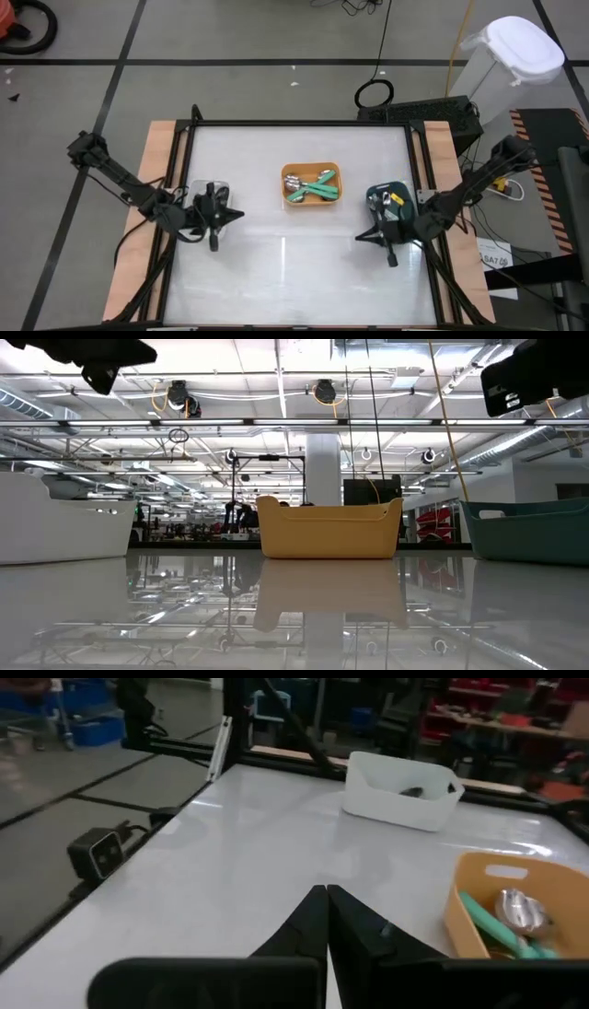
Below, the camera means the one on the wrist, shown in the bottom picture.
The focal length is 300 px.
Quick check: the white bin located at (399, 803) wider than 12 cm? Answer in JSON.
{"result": true}
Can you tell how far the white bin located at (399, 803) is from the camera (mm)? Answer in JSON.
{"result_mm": 506}
